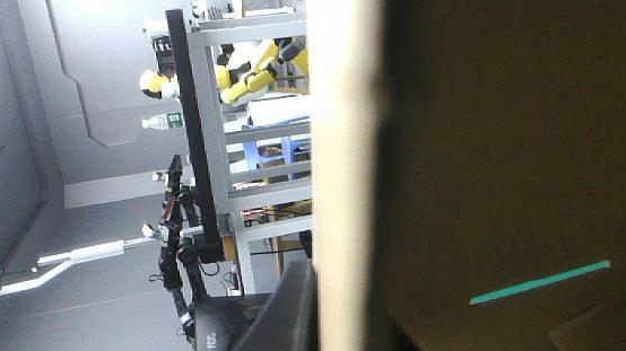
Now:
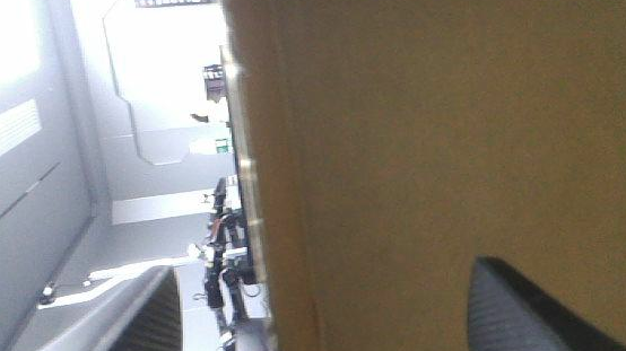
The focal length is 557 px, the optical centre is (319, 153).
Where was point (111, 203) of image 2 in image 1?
[62, 187]
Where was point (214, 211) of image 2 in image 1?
[169, 189]
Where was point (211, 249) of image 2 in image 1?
[166, 229]
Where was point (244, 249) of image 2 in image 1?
[201, 228]
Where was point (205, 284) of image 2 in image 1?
[160, 265]
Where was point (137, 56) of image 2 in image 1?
[84, 33]
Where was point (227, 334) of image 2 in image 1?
[186, 315]
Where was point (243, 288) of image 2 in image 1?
[201, 267]
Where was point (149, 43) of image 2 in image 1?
[97, 19]
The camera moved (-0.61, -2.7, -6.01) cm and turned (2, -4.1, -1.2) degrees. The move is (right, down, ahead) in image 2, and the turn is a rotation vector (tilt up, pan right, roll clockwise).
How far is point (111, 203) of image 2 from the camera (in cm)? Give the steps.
Same point in image 1: (62, 187)
Lens distortion: small
Corrected for the turn = (62, 187) rotated by (-2, 4.1, 1.2) degrees = (107, 200)
Parallax in x = 107 - 111 = -4 px, too small to triangulate
Estimated depth ~ 559.1 cm
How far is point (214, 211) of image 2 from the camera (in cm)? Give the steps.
Same point in image 1: (169, 189)
Lens distortion: small
Corrected for the turn = (169, 189) rotated by (-2, 4.1, 1.2) degrees = (210, 205)
Parallax in y = 205 - 211 = -6 px, too small to triangulate
Estimated depth ~ 239.4 cm
